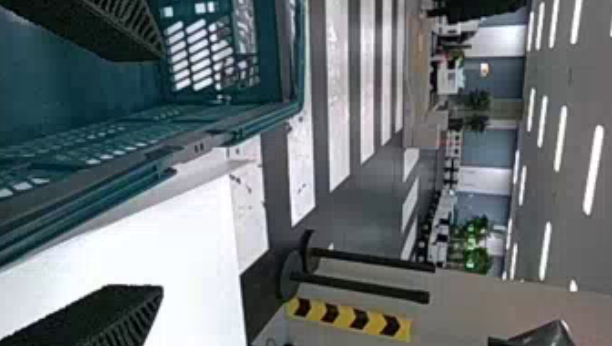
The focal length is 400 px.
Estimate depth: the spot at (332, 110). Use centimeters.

311.6 cm

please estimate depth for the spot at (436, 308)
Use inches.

96.7 in

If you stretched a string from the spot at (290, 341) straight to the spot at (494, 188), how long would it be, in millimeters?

12811 mm

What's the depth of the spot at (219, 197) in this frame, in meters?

0.527 m

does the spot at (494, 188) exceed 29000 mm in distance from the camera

No

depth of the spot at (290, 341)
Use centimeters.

262.7 cm

